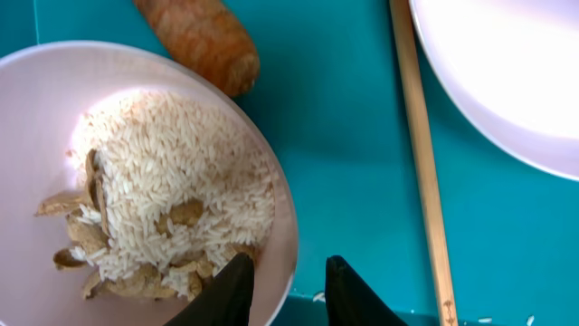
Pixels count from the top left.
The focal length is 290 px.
Does the spot at (508, 257) lie farther from the camera than the spot at (251, 81)? Return a boolean.

True

What's the depth of the spot at (115, 304) in this frame (inches)?

The range from the camera to the spot at (115, 304) is 5.0 in.

How far away does the spot at (83, 282) sit from the point where this was shot (inches)?

The distance between the camera and the spot at (83, 282) comes out to 4.9 in.

Estimate how far from the lens the spot at (429, 142) is. Report lengths in inches.

The photo places the spot at (429, 142) at a depth of 4.8 in.

What's the depth to the spot at (545, 207) (inches)?

The spot at (545, 207) appears at a camera distance of 5.4 in.

Tell me how far into the scene the spot at (485, 81) sits, measured from the camera. Report lengths in inches.

The distance between the camera and the spot at (485, 81) comes out to 4.6 in.

What's the 3D distance the spot at (429, 142) to the spot at (83, 282) (inches)?

The distance of the spot at (429, 142) from the spot at (83, 282) is about 6.2 in.

